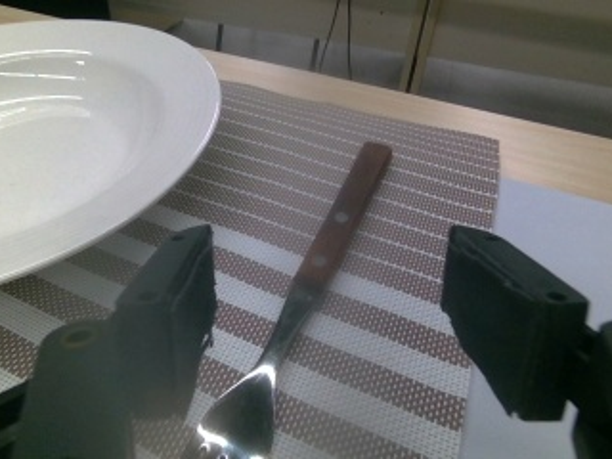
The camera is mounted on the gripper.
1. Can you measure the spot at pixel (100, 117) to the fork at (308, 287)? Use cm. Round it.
16
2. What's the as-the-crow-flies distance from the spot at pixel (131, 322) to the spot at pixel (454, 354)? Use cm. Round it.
12
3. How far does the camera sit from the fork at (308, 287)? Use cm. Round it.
16
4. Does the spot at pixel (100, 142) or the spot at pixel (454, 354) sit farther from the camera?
spot at pixel (100, 142)
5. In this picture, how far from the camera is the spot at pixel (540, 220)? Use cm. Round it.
20
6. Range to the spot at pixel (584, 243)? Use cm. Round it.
19
